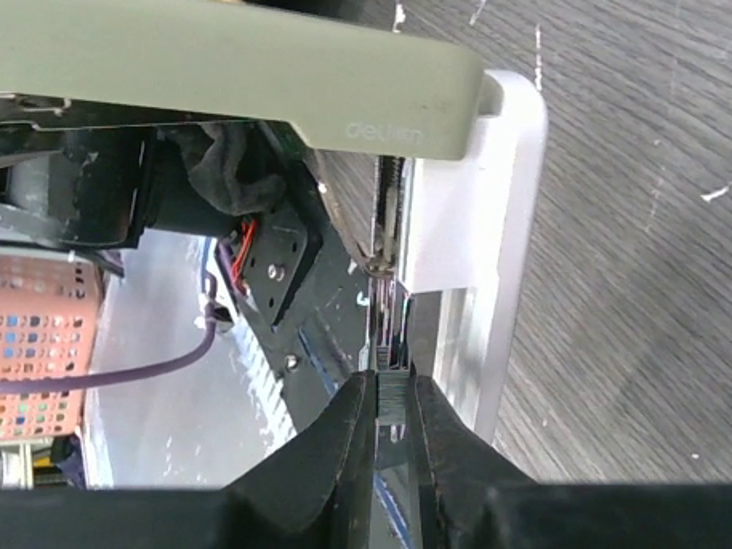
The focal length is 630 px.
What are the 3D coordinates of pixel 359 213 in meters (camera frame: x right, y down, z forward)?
(-0.003, -0.030, 0.320)

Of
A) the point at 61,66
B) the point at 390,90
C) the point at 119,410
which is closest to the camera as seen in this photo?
the point at 61,66

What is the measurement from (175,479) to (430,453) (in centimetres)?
47.0

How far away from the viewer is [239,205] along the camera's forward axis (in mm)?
358

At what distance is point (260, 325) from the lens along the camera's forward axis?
39.6 cm

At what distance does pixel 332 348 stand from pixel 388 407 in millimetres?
188

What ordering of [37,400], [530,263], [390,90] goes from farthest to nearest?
[37,400] → [530,263] → [390,90]

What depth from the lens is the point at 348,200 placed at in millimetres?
330

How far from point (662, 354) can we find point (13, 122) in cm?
16.4

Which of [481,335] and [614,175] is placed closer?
[481,335]

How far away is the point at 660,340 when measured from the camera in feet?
0.576

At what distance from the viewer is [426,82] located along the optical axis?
0.112 metres

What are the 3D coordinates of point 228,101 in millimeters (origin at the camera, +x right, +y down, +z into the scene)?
(-21, -26, 98)

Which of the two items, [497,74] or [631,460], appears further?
[631,460]

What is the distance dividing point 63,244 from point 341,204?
0.489ft

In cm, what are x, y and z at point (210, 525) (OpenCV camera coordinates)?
(-0.9, 1.4, 3.4)

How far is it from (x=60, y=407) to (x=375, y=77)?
2.801ft

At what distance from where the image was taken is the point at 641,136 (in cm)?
18.9

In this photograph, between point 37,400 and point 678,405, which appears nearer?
point 678,405

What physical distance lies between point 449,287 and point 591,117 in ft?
0.347

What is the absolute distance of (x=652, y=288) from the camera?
0.180m

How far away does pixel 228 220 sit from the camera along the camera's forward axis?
398mm

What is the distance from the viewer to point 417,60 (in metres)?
0.110
